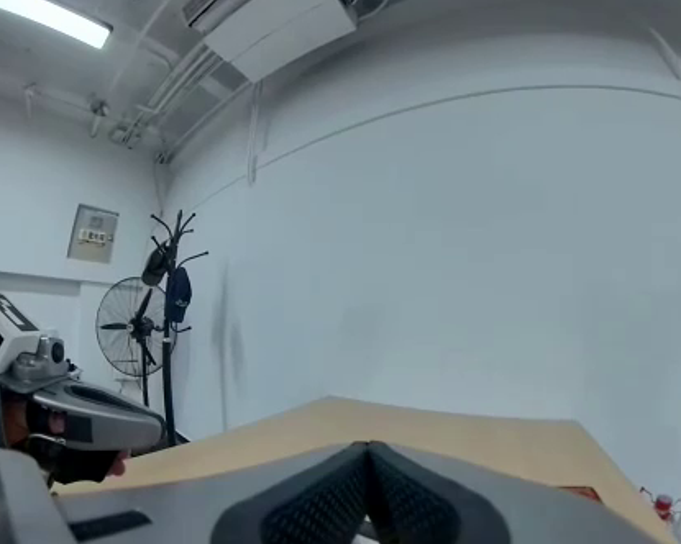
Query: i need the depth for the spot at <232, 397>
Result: 1.41 meters.
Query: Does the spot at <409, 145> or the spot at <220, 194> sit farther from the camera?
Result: The spot at <220, 194>, it's more distant.
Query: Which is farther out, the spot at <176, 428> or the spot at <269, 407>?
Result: The spot at <176, 428> sits farther back.
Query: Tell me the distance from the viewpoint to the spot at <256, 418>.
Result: I'd estimate 1.26 meters.
